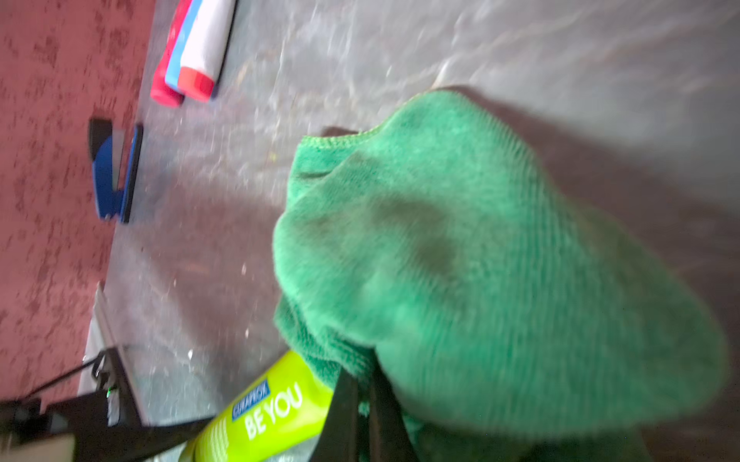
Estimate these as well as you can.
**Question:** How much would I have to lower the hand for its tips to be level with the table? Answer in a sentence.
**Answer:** I'd estimate 2.5 centimeters.

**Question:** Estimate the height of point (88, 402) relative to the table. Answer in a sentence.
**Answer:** Its height is 3.7 centimeters.

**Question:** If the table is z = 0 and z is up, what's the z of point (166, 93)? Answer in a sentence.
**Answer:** It's 1.9 centimeters up.

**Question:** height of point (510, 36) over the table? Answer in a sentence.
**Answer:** Its height is 0.0 centimeters.

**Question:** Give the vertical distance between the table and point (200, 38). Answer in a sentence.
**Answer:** It's 2.3 centimeters up.

